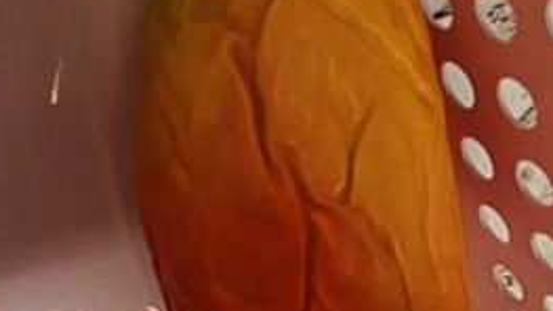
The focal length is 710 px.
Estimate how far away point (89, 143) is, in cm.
11.9
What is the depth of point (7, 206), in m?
0.12
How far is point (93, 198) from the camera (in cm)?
12.1
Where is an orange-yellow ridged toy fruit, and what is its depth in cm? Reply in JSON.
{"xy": [299, 202], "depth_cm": 8.9}
